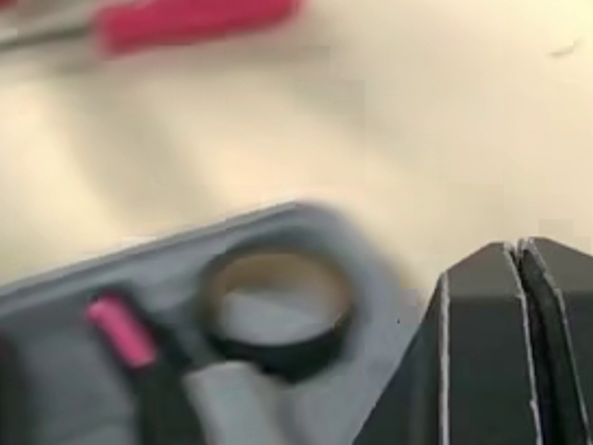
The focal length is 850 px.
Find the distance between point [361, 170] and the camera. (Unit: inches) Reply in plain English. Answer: Seen from the camera, point [361, 170] lies at a depth of 11.4 in.
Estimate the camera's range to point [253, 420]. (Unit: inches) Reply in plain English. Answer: From where the picture was taken, point [253, 420] is about 8.1 in away.
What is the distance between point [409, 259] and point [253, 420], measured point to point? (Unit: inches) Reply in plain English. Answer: Point [409, 259] and point [253, 420] are 2.9 in apart.
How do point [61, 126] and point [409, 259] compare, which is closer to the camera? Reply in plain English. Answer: Weighing point [61, 126] against point [409, 259] for camera distance, the nearer is point [409, 259].
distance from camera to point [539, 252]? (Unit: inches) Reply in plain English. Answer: Point [539, 252] is at a depth of 3.2 in.
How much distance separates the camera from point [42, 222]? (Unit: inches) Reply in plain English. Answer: Point [42, 222] is at a depth of 10.8 in.
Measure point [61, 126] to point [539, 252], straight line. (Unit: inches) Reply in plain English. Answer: distance from point [61, 126] to point [539, 252] is roughly 10.2 in
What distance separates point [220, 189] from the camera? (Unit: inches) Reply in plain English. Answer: By my estimate, point [220, 189] is 11.2 in from the camera.
